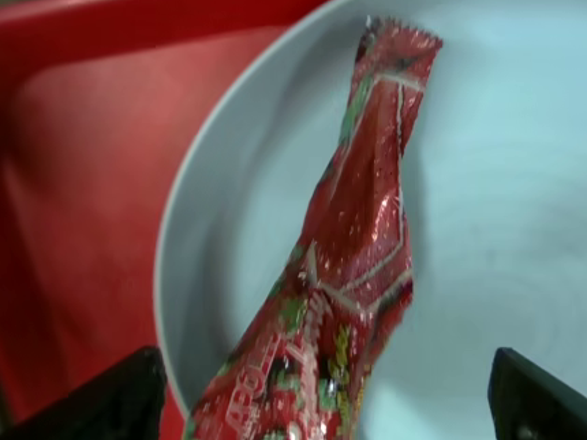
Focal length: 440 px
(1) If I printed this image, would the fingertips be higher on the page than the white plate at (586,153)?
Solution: no
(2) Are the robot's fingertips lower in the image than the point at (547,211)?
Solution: yes
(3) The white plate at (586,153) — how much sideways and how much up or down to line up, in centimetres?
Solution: right 6.6, up 3.7
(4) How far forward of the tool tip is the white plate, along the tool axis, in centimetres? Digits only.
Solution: 3.5
